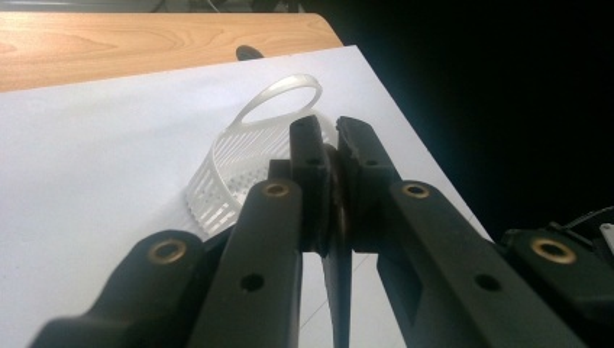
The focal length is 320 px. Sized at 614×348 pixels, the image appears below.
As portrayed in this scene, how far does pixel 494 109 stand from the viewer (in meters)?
0.722

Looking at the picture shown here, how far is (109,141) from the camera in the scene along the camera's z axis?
0.903 feet

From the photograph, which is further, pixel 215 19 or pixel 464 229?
pixel 215 19

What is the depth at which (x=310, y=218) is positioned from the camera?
90 millimetres

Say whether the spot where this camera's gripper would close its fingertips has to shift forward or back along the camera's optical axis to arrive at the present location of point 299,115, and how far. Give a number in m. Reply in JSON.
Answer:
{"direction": "forward", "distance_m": 0.183}

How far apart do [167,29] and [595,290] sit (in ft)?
1.477

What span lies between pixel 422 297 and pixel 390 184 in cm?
3.1

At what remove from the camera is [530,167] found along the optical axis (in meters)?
0.758

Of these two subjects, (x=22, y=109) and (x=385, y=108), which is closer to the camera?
(x=22, y=109)

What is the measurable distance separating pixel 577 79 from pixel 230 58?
2.344 ft

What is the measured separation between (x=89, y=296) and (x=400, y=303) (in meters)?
0.236

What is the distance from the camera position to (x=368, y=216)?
0.291 ft

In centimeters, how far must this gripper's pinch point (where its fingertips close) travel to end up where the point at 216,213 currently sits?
16.5

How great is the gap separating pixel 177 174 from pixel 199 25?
0.239 m

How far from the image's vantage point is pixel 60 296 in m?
0.212

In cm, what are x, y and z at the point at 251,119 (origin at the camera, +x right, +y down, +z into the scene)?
(-6.7, -6.6, 37.9)

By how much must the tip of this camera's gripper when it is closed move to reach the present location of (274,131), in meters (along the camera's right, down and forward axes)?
(-0.036, -0.036, 0.190)

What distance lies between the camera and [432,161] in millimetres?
587

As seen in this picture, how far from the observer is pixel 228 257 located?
60mm

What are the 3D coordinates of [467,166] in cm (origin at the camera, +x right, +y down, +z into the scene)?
(40.5, -2.1, 79.3)

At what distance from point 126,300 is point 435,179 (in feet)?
1.900

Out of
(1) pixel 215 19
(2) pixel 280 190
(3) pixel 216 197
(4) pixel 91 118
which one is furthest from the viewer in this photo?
(1) pixel 215 19

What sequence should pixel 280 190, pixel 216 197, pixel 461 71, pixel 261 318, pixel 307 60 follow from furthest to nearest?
pixel 461 71 → pixel 307 60 → pixel 216 197 → pixel 280 190 → pixel 261 318

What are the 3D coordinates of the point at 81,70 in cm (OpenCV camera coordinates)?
(-22.2, -10.2, 30.7)

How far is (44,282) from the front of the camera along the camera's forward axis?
21.1 centimetres

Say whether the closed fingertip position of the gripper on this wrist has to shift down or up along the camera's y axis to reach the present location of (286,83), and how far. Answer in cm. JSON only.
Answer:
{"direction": "up", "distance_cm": 6.0}

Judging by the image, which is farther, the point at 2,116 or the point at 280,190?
the point at 2,116
